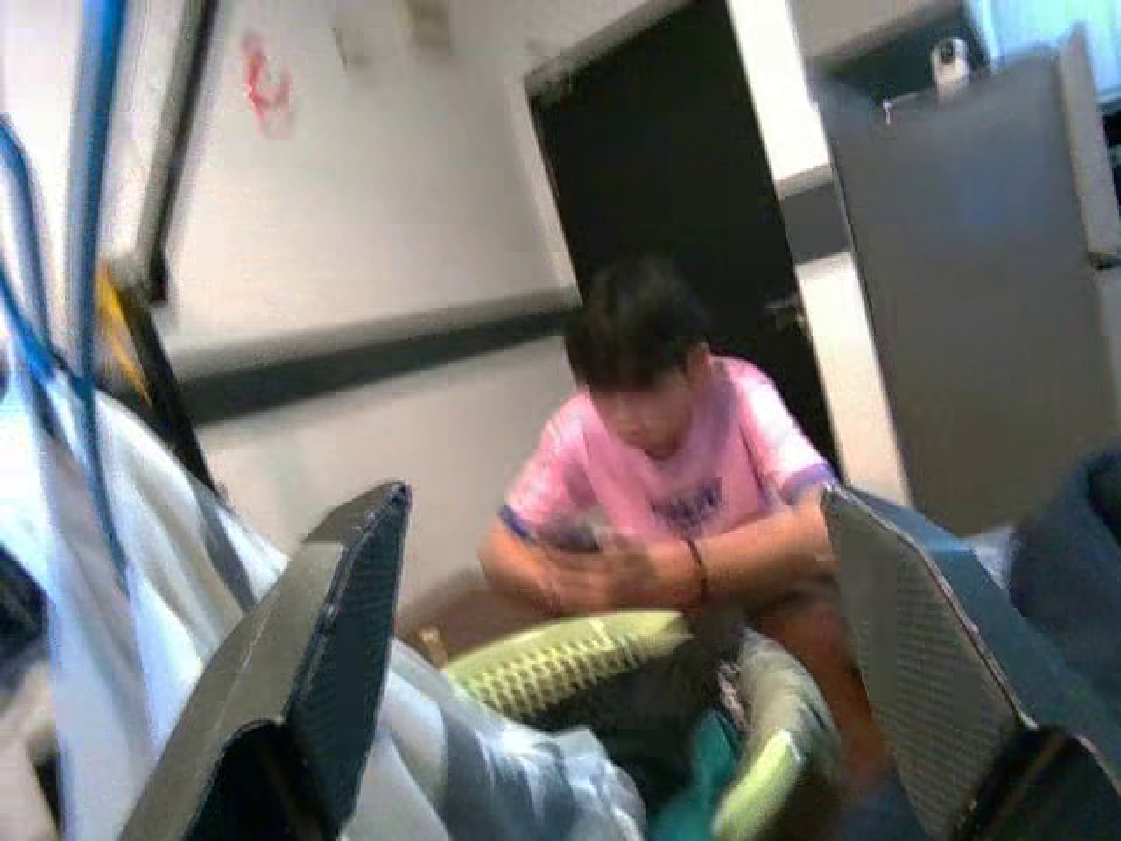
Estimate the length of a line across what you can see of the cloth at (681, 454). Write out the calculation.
Actual span ≈ 40.4 cm
Edges: (506, 500), (796, 425)
Apparent span = √((796 − 506)² + (500 − 425)²) = 300 px
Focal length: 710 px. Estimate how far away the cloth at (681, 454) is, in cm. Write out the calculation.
Distance = focal length × actual span / apparent span = 710 × 40.4 / 300 = 95.6 cm
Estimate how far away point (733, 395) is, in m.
0.935
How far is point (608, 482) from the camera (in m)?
0.971
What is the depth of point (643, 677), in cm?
53.3
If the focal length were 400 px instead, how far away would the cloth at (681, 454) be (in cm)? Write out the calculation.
Distance = focal length × actual span / apparent span = 400 × 40.4 / 300 = 53.9 cm
